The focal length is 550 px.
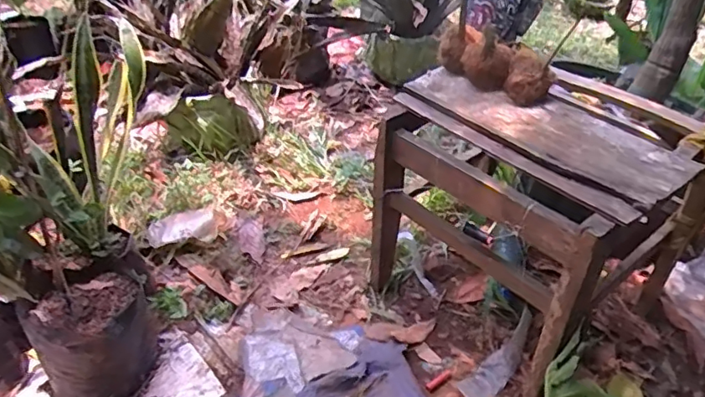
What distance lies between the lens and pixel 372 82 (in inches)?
87.09

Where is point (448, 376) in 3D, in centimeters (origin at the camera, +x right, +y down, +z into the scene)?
(18.8, 35.0, 106.9)

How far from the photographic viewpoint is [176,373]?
1.067 metres

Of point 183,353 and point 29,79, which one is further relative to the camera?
point 29,79

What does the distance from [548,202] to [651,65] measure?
0.387 metres

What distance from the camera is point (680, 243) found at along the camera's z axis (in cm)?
102.6

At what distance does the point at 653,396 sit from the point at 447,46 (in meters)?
0.745

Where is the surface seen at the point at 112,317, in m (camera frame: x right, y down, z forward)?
(-0.420, 0.209, 0.953)

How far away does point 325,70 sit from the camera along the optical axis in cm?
211.6

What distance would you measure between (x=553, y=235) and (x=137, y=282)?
0.742 metres

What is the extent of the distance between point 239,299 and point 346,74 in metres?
1.288

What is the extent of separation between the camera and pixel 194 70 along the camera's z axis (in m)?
1.687

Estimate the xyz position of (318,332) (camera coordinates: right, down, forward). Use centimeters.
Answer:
(-7.3, 28.7, 116.2)

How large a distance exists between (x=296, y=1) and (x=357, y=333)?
46.45 inches

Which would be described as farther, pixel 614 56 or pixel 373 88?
pixel 614 56

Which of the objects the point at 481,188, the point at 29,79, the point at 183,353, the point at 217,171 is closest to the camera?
the point at 481,188

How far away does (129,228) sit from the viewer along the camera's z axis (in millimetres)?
1405

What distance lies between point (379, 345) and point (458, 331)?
17.6cm

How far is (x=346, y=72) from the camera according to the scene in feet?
7.468

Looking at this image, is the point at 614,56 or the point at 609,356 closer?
the point at 609,356

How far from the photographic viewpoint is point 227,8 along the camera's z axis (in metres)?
1.564

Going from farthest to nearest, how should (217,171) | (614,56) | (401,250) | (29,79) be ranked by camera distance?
1. (614,56)
2. (29,79)
3. (217,171)
4. (401,250)

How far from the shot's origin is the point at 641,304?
1.136 metres
